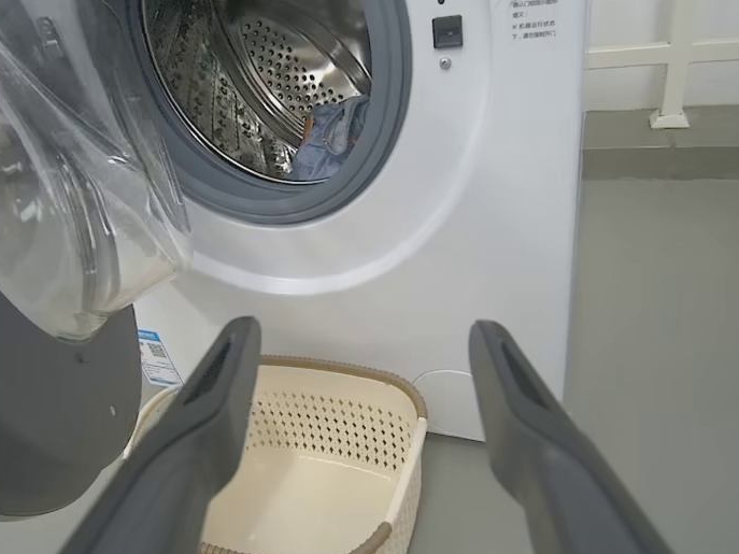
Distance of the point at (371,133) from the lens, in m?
~0.444 m
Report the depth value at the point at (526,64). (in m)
~0.357 m
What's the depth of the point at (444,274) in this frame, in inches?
~19.0 in
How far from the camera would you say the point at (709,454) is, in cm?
~55.4 cm
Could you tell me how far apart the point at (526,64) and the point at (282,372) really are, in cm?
~41.0 cm
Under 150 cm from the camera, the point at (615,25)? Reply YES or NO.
YES
